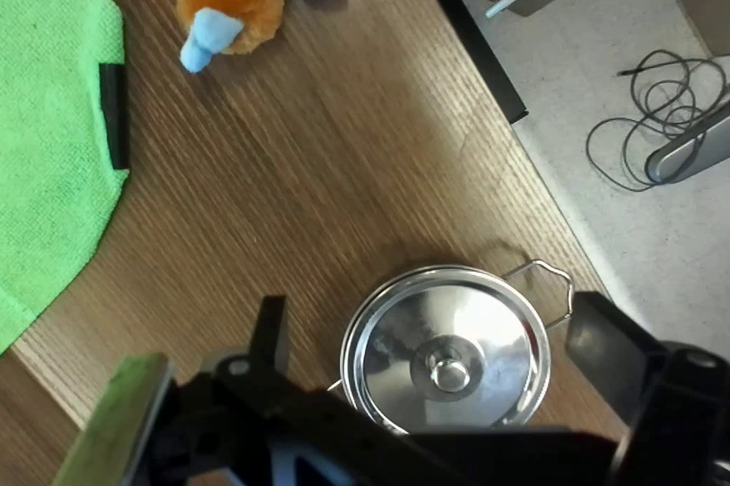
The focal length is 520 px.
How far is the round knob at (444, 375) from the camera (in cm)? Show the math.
Real span ≈ 1.8 cm
Opposite edges: (431, 375), (468, 375)
Apparent span = 468 - 431 = 37 px
Distance from the camera = focal length · real span / apparent span = 520 · 1.8 / 37 = 25.3 cm
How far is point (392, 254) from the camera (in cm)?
27.3
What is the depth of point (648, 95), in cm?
95.0
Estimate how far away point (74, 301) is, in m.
0.282
